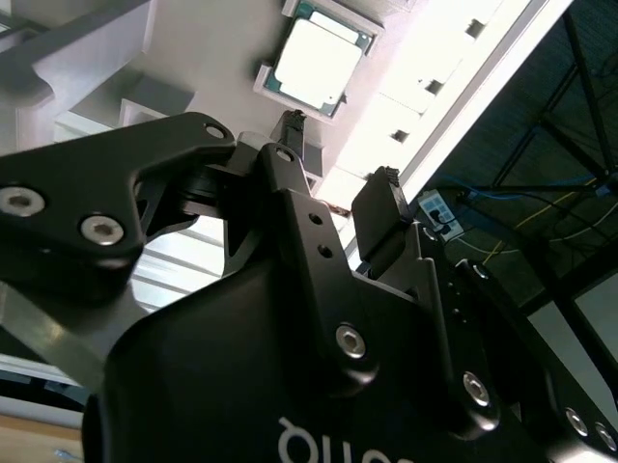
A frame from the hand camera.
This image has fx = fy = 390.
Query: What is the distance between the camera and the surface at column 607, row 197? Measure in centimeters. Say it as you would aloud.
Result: one hundred twenty-eight centimetres
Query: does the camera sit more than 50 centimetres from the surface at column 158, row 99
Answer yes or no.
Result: no
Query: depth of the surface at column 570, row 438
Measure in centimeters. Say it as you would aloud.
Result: eight centimetres
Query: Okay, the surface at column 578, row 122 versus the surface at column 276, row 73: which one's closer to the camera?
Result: the surface at column 276, row 73
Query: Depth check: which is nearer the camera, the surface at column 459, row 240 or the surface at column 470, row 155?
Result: the surface at column 470, row 155
